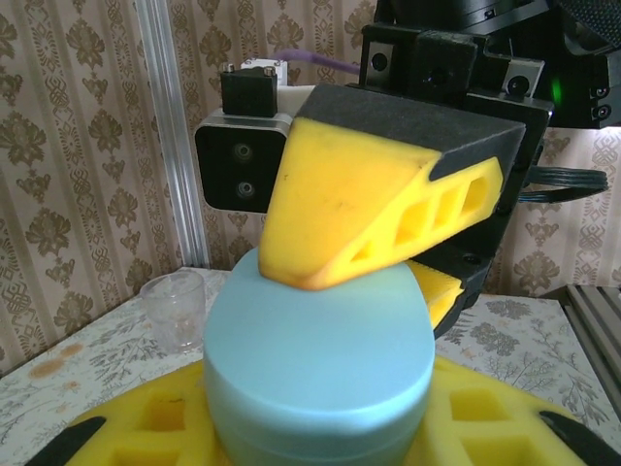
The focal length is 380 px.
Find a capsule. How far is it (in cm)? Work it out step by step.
Position in the image: (321, 359)
Endpoints: (204, 357), (434, 357)
Span in the image = 434 − 204 = 230 px
Physical span ≈ 3.8 cm
Distance from the camera = focal length × physical span / span in the image = 380 × 3.8 / 230 = 6.3 cm
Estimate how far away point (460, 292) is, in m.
0.120
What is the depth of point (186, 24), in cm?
70.0
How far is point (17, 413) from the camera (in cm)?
42.7
